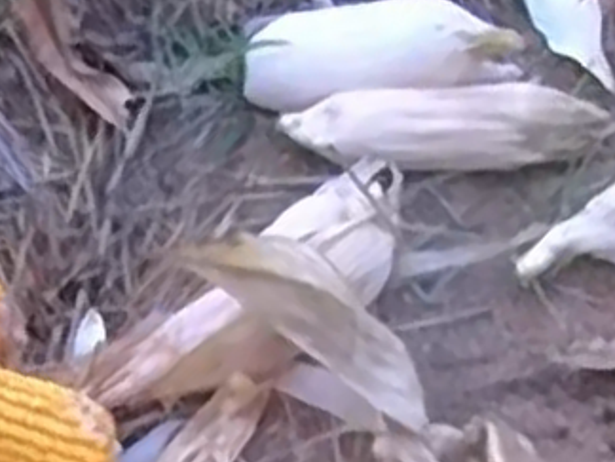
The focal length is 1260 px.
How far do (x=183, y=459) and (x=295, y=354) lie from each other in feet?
0.367

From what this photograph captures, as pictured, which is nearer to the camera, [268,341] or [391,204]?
[268,341]

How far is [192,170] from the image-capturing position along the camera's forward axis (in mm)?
1075

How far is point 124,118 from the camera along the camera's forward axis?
1044mm

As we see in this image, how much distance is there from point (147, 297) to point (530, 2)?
18.33 inches

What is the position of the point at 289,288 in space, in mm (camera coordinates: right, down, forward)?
(-12, 37, 828)

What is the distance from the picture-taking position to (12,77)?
1.106 m

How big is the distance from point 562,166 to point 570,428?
249 mm

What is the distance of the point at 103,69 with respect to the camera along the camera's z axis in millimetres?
1085

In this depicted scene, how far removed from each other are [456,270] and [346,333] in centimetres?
19.2

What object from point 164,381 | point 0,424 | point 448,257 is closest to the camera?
point 0,424

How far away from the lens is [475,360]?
961 millimetres

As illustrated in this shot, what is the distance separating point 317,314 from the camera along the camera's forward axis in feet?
2.707

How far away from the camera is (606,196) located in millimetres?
1002

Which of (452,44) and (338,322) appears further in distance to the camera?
(452,44)

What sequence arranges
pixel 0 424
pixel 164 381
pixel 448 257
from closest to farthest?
pixel 0 424, pixel 164 381, pixel 448 257

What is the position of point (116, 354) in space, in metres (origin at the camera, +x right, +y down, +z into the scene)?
(-0.134, 0.086, 0.877)

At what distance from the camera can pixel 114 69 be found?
3.577 ft

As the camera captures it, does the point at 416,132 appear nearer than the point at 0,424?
No

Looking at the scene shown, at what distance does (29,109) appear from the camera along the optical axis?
3.548ft

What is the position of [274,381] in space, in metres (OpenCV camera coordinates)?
(-0.024, 0.108, 0.907)

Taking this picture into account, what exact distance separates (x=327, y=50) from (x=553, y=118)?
197 millimetres

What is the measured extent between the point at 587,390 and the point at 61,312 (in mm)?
395
